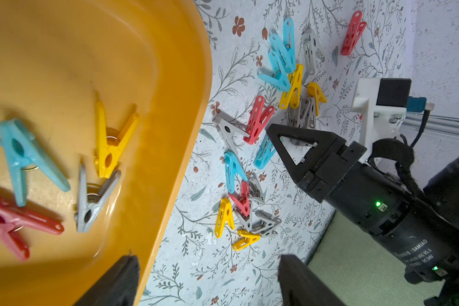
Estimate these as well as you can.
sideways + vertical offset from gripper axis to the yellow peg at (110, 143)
The gripper should go 82 millimetres left and 23 millimetres up.
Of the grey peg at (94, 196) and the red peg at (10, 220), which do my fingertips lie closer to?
The grey peg is nearer.
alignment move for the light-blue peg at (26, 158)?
Jog 120 millimetres left and 28 millimetres up.
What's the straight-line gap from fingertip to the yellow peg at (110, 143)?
Roughly 119 millimetres.
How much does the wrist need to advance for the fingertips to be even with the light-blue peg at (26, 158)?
Estimated 51 millimetres.
